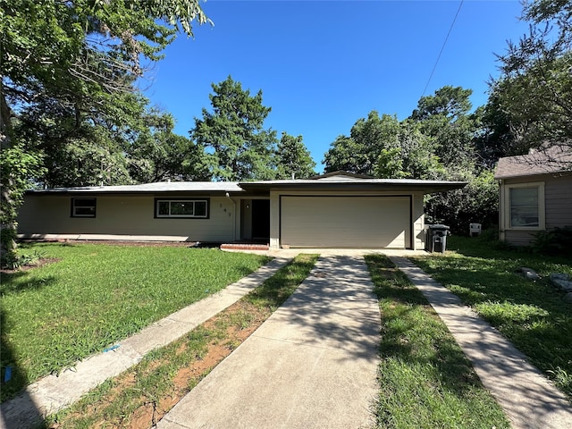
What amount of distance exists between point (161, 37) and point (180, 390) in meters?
11.0

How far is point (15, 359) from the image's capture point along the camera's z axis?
2396 mm

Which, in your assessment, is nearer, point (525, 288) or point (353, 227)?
point (525, 288)

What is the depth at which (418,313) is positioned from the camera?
361 centimetres

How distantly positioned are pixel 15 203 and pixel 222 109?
22622 mm

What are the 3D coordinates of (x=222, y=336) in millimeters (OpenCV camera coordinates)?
(-742, 1436, 3000)

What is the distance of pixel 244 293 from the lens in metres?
4.58

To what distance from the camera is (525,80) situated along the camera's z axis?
220 inches

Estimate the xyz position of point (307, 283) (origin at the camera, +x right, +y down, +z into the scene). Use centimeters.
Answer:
(45, 142, 523)

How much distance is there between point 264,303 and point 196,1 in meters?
7.16

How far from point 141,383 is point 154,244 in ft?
34.1

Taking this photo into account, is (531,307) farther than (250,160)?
No

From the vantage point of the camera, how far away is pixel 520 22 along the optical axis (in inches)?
230

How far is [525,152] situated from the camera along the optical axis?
6.83m

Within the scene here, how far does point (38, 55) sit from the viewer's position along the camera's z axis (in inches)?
227

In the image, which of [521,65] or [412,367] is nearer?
[412,367]

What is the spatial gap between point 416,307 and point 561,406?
1927 millimetres

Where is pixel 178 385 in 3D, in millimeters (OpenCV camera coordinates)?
(-897, 1426, 2123)

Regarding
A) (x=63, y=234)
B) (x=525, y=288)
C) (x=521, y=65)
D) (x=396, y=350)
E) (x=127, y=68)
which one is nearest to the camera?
(x=396, y=350)

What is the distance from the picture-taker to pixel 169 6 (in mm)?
6379

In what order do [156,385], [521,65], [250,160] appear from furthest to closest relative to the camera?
[250,160] > [521,65] > [156,385]

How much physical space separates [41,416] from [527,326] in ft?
16.2

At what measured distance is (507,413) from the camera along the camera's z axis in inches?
71.6
